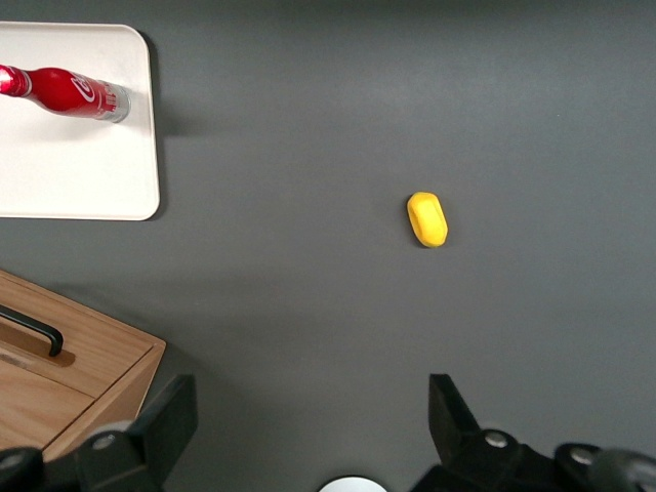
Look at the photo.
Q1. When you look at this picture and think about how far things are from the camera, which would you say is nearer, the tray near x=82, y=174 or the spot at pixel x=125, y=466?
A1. spot at pixel x=125, y=466

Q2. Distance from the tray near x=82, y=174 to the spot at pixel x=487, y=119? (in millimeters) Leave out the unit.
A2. 594

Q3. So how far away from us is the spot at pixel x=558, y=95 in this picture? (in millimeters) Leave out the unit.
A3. 549

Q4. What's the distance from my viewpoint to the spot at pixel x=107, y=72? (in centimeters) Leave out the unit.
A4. 54.6

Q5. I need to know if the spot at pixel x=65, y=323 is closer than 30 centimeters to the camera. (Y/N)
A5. N

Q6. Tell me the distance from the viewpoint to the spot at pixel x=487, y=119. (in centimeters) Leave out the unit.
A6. 55.7

